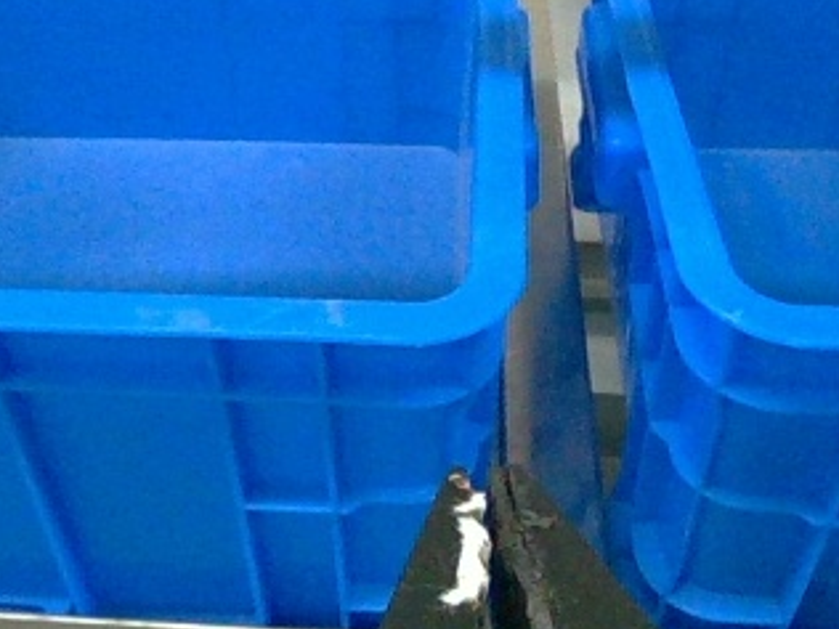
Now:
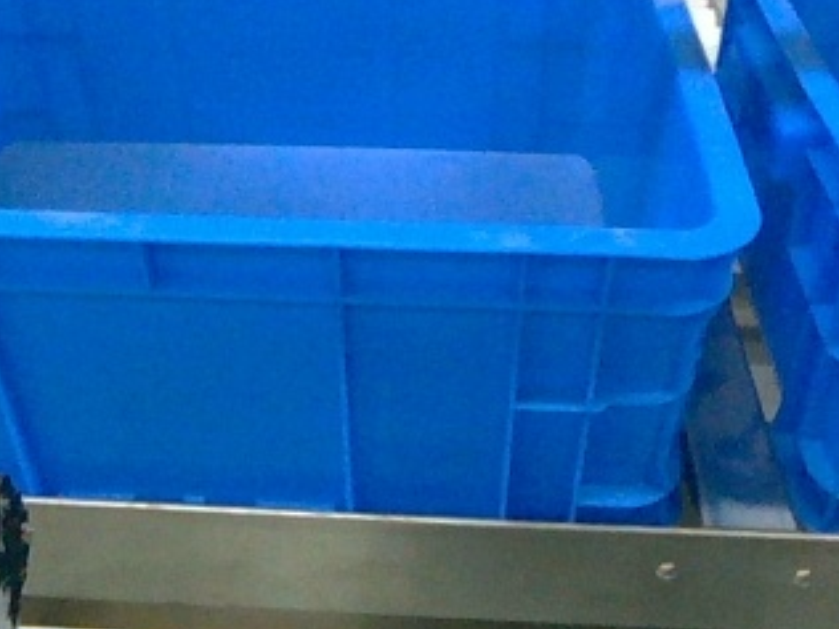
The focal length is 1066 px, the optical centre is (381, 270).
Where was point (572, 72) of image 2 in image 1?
[428, 54]
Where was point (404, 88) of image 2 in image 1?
[240, 74]
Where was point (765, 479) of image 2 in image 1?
hidden
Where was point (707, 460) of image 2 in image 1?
hidden
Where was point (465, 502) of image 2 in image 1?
[219, 602]
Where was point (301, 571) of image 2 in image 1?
out of view
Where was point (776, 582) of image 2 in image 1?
out of view
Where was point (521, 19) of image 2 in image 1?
out of view
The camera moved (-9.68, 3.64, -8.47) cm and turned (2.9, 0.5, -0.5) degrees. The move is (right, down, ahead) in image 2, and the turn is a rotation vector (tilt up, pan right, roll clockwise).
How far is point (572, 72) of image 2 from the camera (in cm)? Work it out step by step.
Match in image 1: (428, 54)
Lens distortion: small
With the camera's turn undone = (428, 54) rotated by (-2.9, -0.5, 0.5) degrees = (420, 110)
Disparity in x = 420 - 572 = -152 px
Pixels from centre = 420 - 381 = 39 px
Depth = (focal length * move right - pixels from centre * move ahead) / disparity = (1066 * (-9.68) - 39 * (-8.47)) / (-152) = (-10318.88 - (-330.33)) / (-152) = -9988.55 / (-152) = 65.7 cm
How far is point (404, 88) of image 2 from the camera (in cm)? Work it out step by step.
Match in image 1: (240, 74)
Lens distortion: small
With the camera's turn undone = (240, 74) rotated by (-2.9, -0.5, 0.5) degrees = (233, 128)
Disparity in x = 233 - 404 = -171 px
Pixels from centre = 233 - 381 = -148 px
Depth = (focal length * move right - pixels from centre * move ahead) / disparity = (1066 * (-9.68) - (-148) * (-8.47)) / (-171) = (-10318.88 - 1253.56) / (-171) = -11572.44 / (-171) = 67.7 cm
